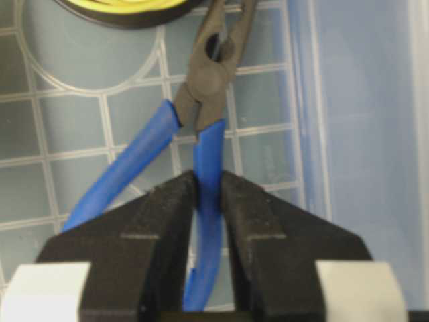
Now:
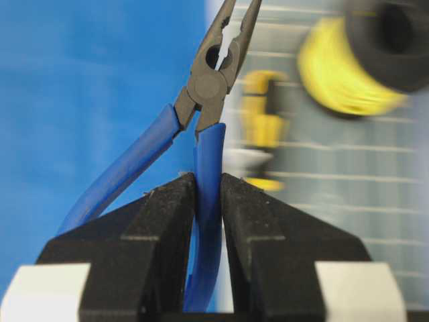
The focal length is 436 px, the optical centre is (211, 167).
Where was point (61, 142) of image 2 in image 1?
out of view
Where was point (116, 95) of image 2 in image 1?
out of view
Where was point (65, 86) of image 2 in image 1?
out of view
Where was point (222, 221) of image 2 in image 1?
on the gripper
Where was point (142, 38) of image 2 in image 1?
out of view
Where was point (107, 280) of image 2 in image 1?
on the gripper
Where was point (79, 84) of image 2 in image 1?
out of view
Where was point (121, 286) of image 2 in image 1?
on the gripper
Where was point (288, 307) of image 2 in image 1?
on the gripper
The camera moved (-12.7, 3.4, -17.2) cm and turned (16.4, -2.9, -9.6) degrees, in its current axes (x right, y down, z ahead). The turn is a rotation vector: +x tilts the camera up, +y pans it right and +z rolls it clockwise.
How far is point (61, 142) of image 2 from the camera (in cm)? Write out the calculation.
Same point in image 1: out of view, so can't triangulate
Depth ≈ 34.3 cm
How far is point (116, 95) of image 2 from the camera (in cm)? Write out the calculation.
Same point in image 1: out of view, so can't triangulate
Depth ≈ 34.9 cm
